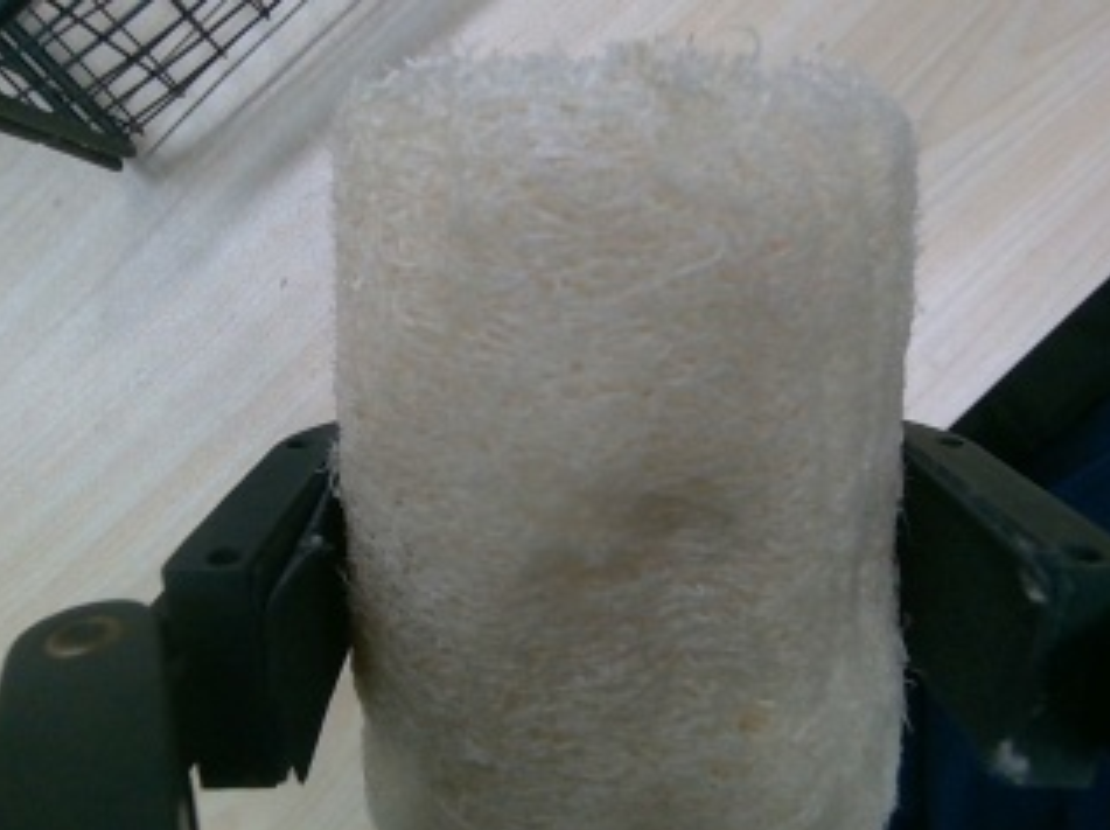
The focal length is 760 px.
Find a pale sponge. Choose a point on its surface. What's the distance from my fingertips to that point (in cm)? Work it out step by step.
Where the fingertips would meet: pixel (607, 471), depth ≈ 11.4 cm
Pale sponge: pixel (628, 215), depth ≈ 6.0 cm
Forward = object depth - fingertip depth = 6.0 - 11.4 = -5.4 cm
Right of the fingertips ≈ -0.3 cm
Down from the fingertips ≈ -2.4 cm
Distance = √(forward² + right² + down²) = √((-5.4)² + (-0.3)² + (-2.4)²) = 5.9 cm
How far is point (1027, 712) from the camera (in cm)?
6.8
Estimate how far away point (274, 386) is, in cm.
19.8
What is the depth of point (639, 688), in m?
0.070
